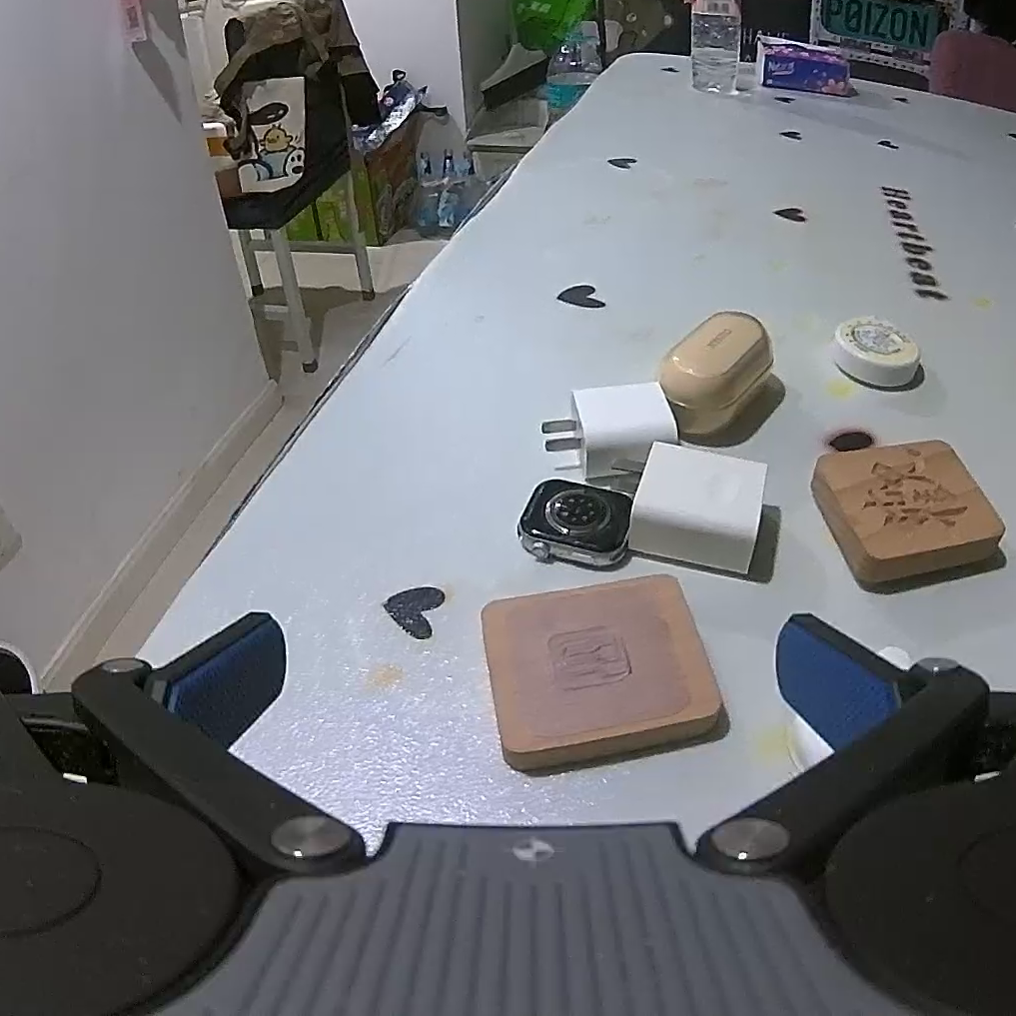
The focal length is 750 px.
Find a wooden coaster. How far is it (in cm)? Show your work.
Position in the image: (601, 670)
Opposite edges: (493, 689), (704, 654)
Size in pixels = √((704 - 493)² + (689 - 654)²) = 214 px
Physical size ≈ 7.3 cm
Distance = focal length × physical size / size in pixels = 750 × 7.3 / 214 = 25.6 cm
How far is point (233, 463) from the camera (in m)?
1.43
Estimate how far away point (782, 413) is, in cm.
36.3
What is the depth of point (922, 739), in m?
0.07
